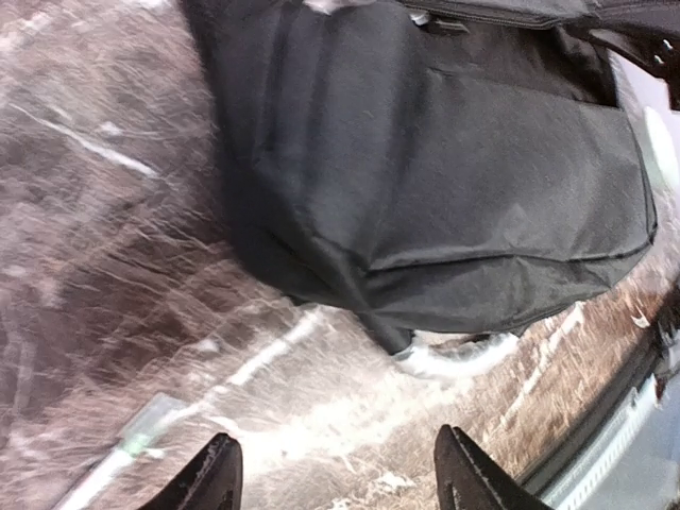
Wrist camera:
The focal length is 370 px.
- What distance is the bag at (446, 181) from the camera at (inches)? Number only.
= 6
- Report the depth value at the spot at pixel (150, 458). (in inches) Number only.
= 7
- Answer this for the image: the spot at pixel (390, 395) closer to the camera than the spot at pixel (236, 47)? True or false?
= False.
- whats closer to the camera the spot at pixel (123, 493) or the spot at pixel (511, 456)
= spot at pixel (123, 493)
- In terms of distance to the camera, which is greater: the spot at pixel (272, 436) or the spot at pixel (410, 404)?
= spot at pixel (410, 404)
